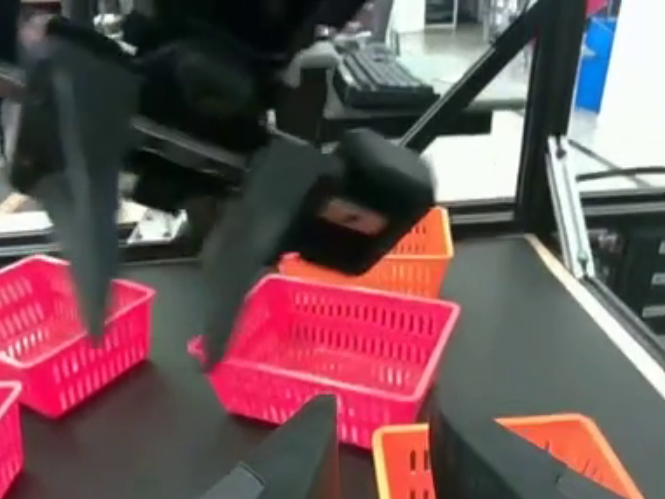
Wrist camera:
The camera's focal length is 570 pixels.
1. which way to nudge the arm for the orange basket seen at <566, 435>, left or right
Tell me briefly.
Right, no doubt.
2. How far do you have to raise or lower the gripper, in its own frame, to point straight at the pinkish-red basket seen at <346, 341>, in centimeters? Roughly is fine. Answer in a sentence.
The gripper's vertical error to the pinkish-red basket seen at <346, 341>, expressed in its own frame, is 11 cm down.
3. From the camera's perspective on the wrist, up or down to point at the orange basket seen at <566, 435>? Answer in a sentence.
Go down to aim at the orange basket seen at <566, 435>.
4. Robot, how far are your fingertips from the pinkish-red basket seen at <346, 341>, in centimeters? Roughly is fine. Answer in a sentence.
That's about 33 cm.
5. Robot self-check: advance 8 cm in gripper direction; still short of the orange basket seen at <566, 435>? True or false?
true
